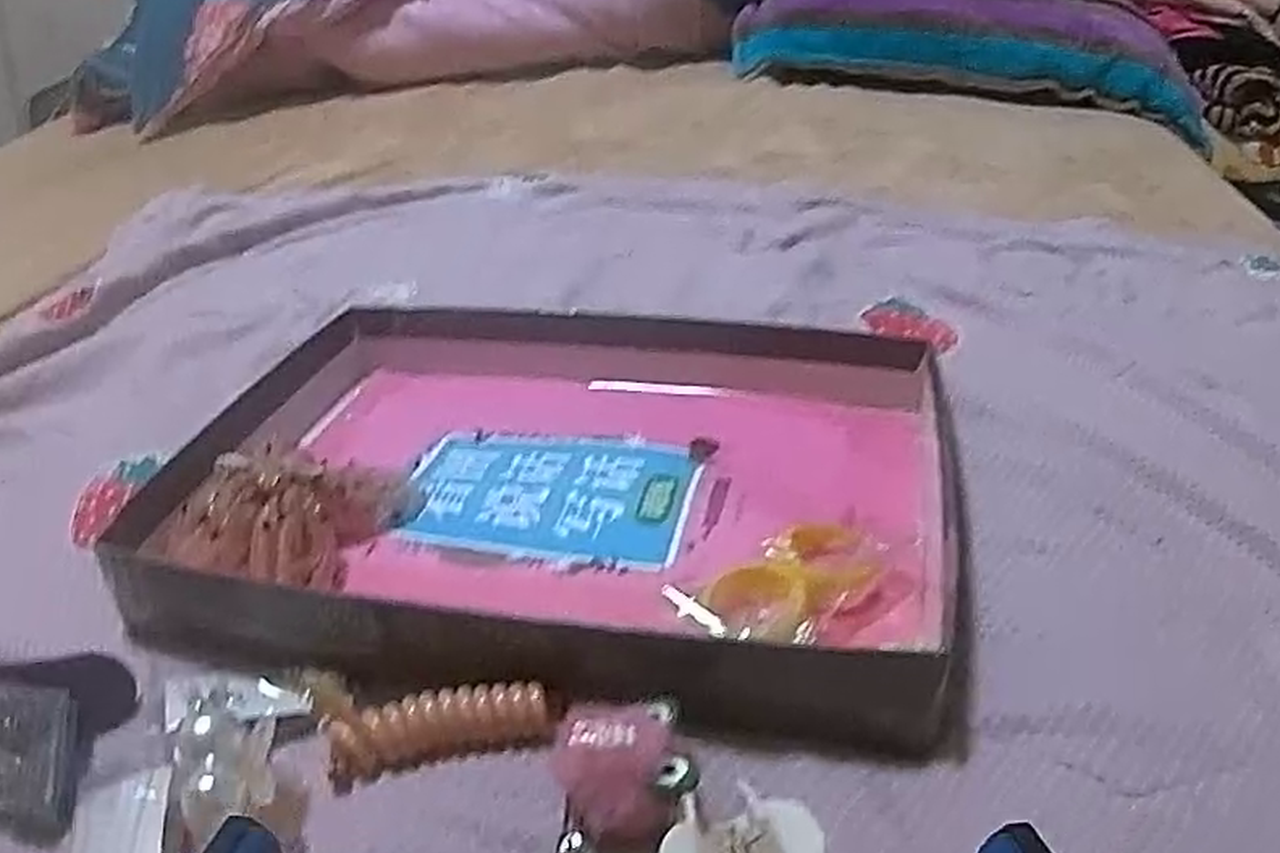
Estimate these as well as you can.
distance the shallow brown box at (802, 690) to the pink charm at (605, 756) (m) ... 0.06
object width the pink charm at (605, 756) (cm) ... 3
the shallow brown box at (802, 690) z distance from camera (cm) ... 29
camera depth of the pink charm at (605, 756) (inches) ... 10
